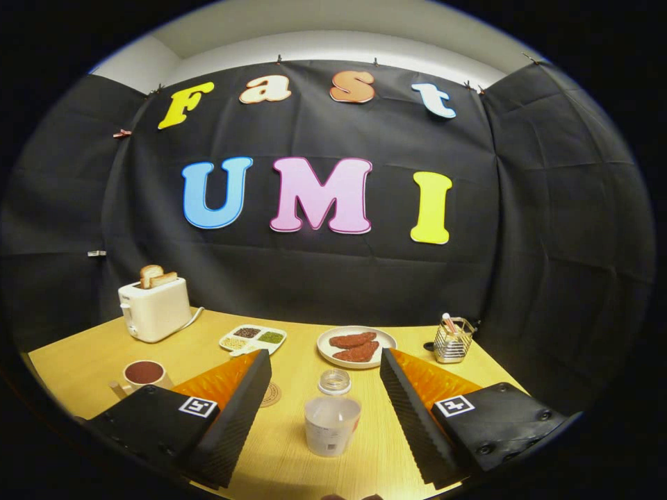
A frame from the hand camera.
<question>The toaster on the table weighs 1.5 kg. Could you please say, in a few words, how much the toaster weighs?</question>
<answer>1.5 kg</answer>
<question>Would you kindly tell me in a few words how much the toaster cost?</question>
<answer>Can't tell from the photo</answer>
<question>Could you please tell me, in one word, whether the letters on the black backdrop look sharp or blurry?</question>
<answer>Sharp</answer>
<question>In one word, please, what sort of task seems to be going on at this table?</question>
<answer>Manipulation</answer>
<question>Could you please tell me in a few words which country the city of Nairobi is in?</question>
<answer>It is in Kenya</answer>
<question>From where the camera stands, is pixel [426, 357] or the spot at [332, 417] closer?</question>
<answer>the spot at [332, 417]</answer>
